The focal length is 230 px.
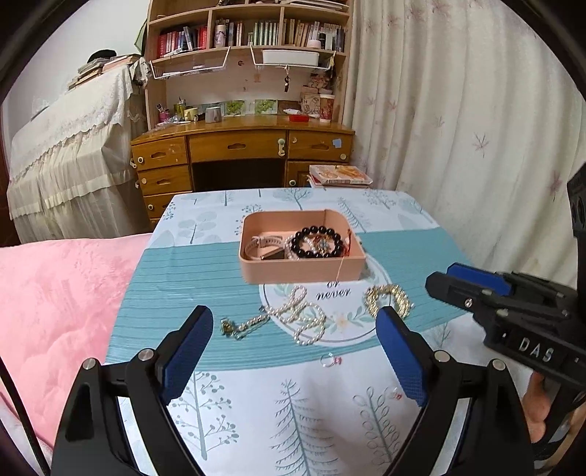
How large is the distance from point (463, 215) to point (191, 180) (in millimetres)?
1192

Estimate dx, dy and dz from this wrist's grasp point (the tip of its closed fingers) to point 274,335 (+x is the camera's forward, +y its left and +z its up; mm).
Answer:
(131, 21, -71)

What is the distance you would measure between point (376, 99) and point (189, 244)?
977mm

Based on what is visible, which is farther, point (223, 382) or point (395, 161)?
point (395, 161)

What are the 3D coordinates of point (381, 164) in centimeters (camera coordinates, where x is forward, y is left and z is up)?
(92.3, -41.1, 38.6)

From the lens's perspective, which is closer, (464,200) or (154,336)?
(154,336)

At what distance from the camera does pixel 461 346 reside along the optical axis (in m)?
0.237

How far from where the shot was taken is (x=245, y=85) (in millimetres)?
1202

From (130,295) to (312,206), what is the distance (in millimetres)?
407

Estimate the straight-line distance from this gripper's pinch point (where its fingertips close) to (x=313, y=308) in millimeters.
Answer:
173

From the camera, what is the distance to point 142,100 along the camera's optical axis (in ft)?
3.008

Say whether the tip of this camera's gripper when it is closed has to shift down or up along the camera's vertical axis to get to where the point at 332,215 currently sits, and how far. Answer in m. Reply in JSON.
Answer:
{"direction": "up", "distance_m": 0.095}

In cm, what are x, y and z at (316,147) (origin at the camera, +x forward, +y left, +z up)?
(104.9, -12.8, 50.7)

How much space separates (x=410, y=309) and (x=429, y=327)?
0.135ft

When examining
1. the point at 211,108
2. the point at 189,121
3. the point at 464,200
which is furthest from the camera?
the point at 189,121

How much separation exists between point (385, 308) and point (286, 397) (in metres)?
0.169

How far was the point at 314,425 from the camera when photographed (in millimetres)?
177

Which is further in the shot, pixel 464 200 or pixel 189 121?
pixel 189 121

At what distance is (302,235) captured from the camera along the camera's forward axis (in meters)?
0.389

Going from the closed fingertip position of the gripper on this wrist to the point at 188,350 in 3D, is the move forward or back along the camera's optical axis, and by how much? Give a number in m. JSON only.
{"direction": "back", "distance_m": 0.050}

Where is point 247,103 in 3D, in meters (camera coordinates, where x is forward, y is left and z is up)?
(1.290, 0.305, 0.994)

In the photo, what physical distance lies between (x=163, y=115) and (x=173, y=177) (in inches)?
20.35

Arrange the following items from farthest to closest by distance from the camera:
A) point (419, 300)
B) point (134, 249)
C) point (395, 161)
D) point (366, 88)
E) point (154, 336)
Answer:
point (366, 88) > point (395, 161) > point (134, 249) > point (419, 300) > point (154, 336)

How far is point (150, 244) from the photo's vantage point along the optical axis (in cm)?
37.4

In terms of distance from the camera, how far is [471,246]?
18.10 inches

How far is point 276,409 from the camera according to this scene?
0.626ft

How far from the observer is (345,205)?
514 mm
